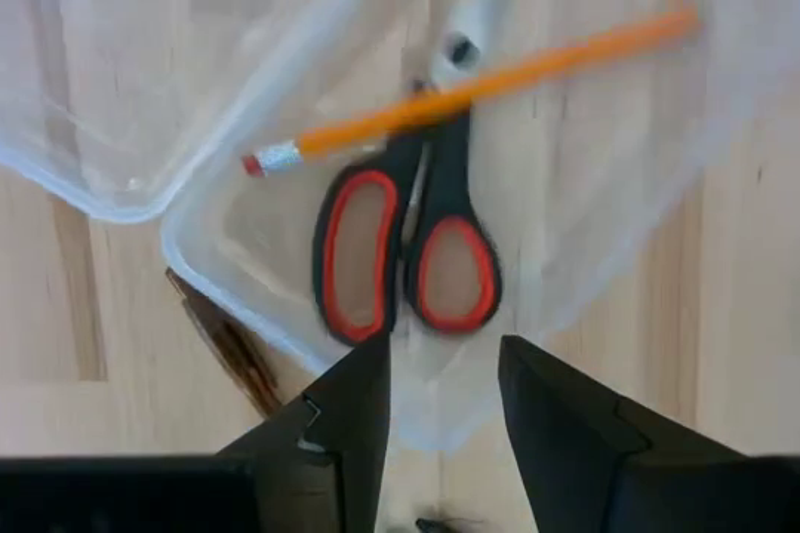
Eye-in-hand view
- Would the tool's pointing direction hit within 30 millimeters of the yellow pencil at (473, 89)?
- No.
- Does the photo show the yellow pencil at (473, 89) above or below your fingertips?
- In the photo, the yellow pencil at (473, 89) is above the fingertips.
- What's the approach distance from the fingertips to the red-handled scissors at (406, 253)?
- The forward offset of the red-handled scissors at (406, 253) from the gripper's fingertips along the tool axis is 88 millimeters.
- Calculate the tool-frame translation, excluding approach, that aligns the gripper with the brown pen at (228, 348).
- Aligning the claw with the brown pen at (228, 348) in gripper coordinates takes 80 millimeters left and 39 millimeters down.
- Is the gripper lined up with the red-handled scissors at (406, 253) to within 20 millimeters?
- Yes.
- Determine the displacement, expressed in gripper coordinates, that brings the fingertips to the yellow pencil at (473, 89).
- The TCP reaches the yellow pencil at (473, 89) after a tool-frame translation of 17 millimeters right, 58 millimeters up and 106 millimeters forward.
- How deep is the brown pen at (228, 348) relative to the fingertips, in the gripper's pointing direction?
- Along the gripper's pointing direction, the brown pen at (228, 348) lies ahead of the fingertips by 73 millimeters.
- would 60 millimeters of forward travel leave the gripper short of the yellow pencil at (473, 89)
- Yes.
